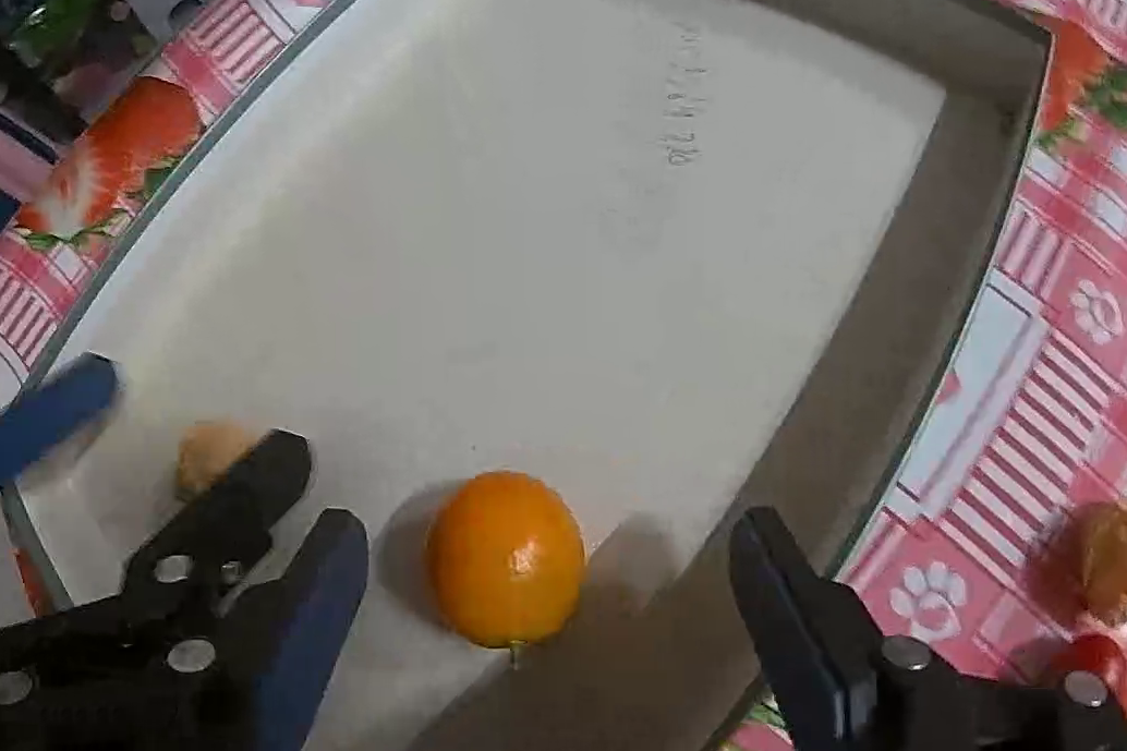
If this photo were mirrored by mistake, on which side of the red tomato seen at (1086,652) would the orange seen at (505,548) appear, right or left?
right
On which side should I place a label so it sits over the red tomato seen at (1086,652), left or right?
right
